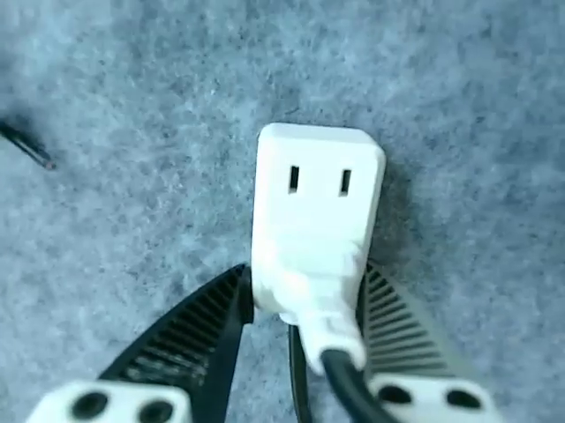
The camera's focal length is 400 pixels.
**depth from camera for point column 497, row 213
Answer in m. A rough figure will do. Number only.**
0.10

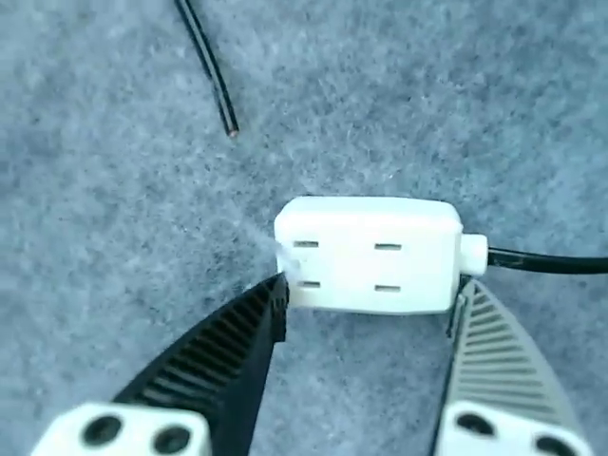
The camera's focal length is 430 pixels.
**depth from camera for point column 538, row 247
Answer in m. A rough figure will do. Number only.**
0.12

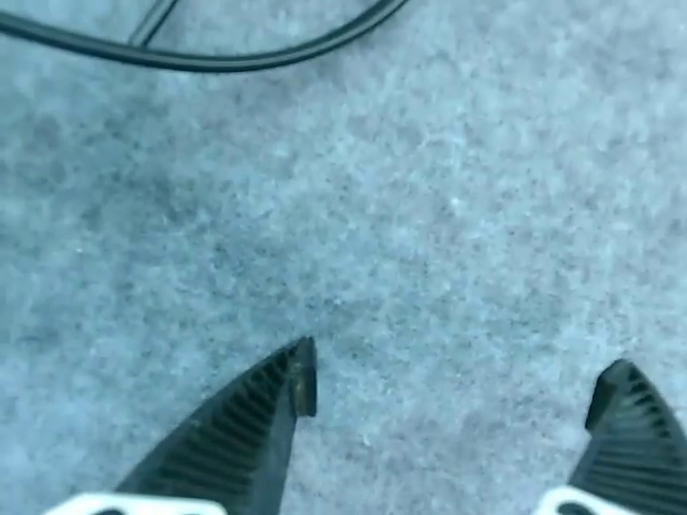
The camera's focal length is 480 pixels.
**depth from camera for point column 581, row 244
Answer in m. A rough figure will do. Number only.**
0.13

